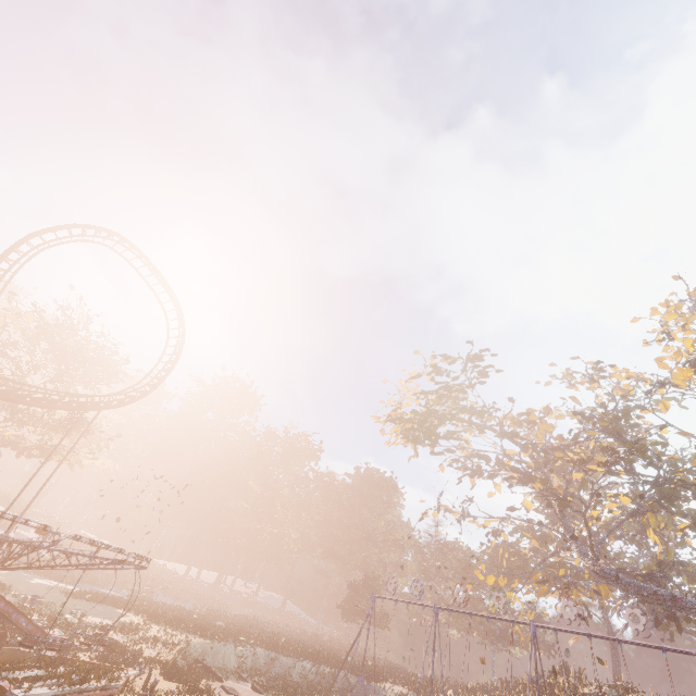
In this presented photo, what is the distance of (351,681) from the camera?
2742 cm

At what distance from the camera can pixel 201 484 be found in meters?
73.8

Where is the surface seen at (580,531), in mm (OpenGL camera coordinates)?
(14313, -11296, -21453)

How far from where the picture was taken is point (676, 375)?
2800 cm

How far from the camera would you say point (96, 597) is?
26766mm

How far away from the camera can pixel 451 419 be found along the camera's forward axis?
3048cm

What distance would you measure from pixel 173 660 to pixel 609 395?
112 ft

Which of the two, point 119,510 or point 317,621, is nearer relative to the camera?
point 119,510

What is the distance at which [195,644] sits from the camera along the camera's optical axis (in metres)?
22.2

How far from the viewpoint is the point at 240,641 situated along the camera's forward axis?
2767 cm

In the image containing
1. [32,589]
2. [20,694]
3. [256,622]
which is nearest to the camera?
[20,694]

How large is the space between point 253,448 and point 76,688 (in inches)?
2786

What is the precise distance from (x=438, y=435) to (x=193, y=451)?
51.9 meters

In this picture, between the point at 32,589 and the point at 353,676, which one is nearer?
the point at 32,589

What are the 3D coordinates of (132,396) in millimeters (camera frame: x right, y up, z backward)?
(-16971, -3805, -27359)

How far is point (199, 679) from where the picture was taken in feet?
59.1

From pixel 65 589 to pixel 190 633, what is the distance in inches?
463

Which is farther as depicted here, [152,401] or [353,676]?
[152,401]

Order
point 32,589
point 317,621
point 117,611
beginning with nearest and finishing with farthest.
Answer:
point 32,589 < point 117,611 < point 317,621

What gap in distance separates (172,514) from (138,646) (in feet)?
161

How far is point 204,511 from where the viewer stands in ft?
199

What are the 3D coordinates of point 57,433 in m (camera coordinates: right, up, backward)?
(-26.18, -7.68, -31.31)

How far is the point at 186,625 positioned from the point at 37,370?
24.9 m
